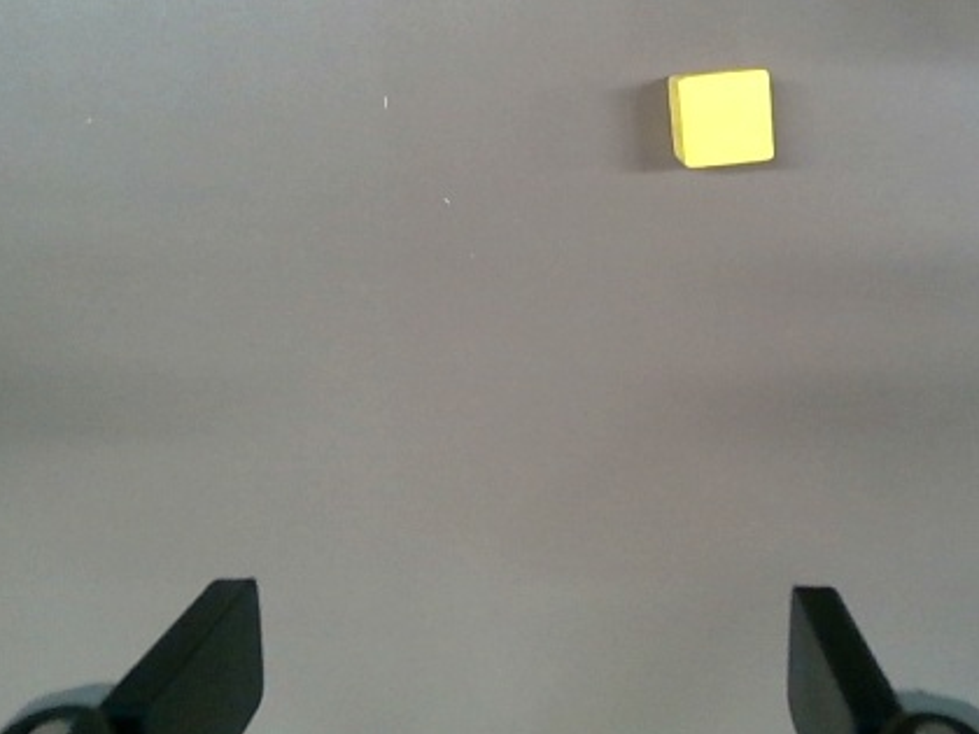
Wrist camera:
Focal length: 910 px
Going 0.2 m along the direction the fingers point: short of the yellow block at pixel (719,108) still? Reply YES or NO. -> YES
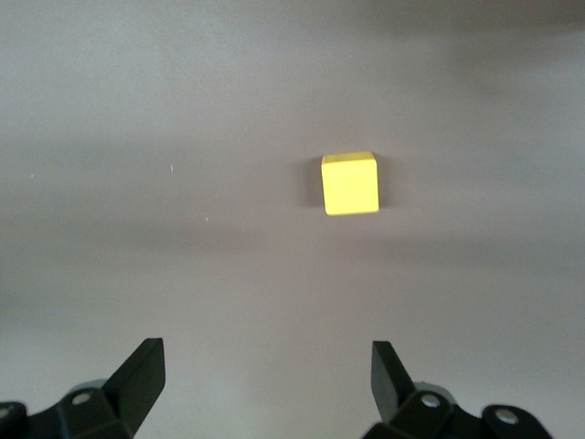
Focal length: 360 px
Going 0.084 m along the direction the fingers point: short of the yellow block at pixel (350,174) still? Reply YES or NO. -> YES
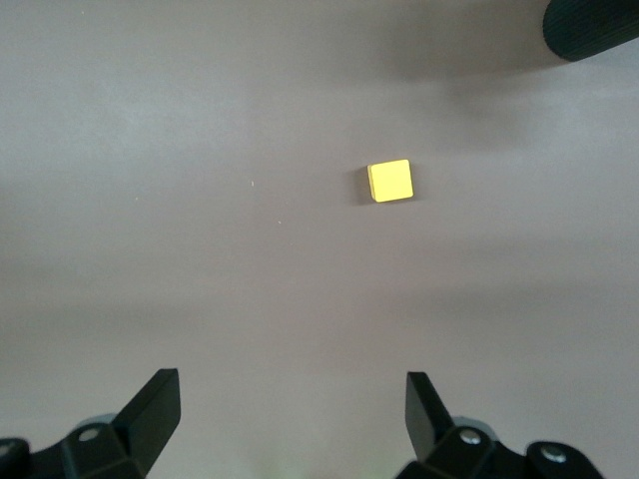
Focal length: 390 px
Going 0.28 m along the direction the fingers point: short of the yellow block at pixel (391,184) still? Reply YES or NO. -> YES
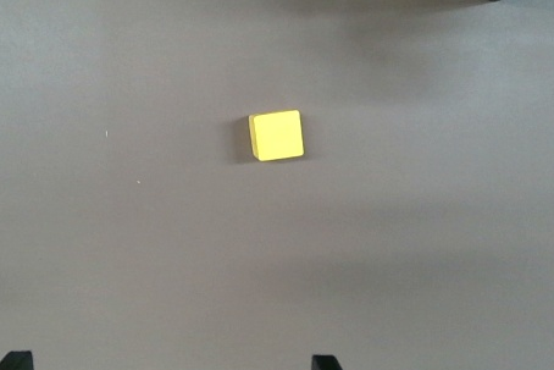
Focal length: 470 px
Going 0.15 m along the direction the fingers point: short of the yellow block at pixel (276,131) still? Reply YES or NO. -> YES
